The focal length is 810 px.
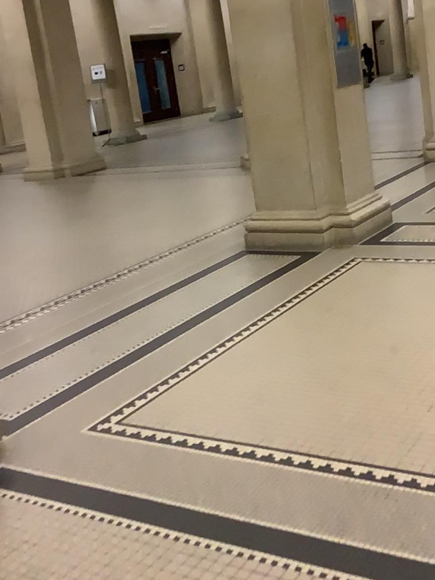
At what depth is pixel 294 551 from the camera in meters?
2.45

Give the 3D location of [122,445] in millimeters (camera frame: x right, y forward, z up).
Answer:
(-371, 3314, -607)

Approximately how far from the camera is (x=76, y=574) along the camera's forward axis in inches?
100

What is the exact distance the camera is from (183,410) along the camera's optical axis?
139 inches

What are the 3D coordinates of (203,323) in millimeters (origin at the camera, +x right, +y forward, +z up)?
(-81, 4623, -183)

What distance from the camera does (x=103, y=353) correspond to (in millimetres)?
4363

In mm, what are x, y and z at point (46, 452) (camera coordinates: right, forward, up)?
(-675, 3355, -639)

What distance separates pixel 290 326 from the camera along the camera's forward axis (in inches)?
172

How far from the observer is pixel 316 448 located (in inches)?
119

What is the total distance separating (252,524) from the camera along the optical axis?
2.62 meters

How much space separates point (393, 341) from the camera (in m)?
3.93

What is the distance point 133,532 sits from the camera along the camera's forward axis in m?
2.71
